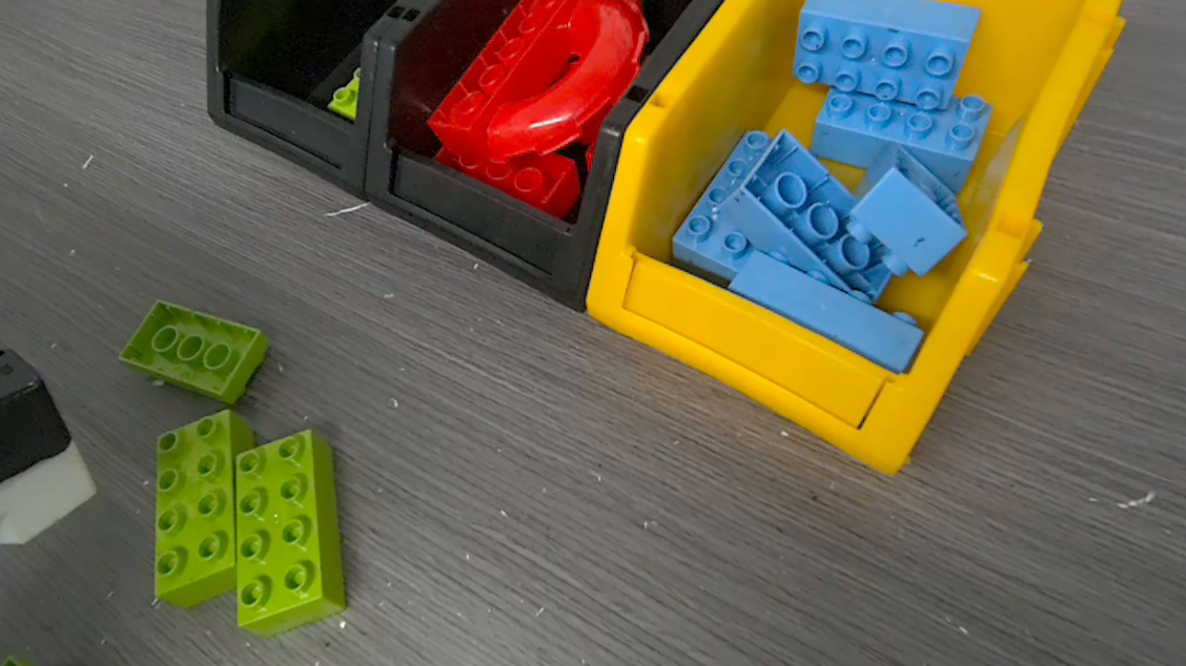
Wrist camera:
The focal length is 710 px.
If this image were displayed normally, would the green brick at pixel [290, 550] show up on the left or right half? Left
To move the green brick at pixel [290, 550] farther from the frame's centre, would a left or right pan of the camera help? Right
